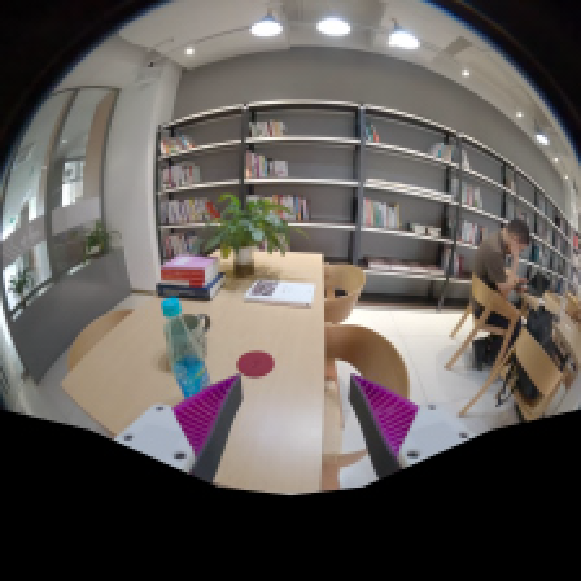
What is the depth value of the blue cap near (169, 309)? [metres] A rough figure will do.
0.3 m
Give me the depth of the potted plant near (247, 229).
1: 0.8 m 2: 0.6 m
1
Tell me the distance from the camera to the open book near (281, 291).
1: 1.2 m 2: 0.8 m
2
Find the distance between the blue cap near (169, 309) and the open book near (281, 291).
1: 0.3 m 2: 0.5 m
2
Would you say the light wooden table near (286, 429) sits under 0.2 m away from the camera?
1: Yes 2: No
2
